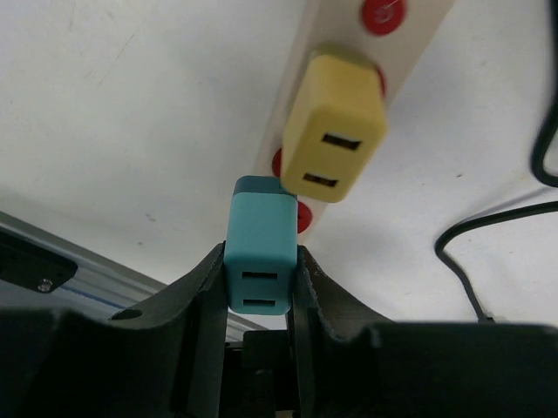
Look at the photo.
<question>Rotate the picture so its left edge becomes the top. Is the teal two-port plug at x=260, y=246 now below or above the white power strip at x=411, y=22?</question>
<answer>Above</answer>
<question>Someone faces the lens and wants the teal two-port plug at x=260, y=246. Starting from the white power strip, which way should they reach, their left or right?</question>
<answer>Right</answer>
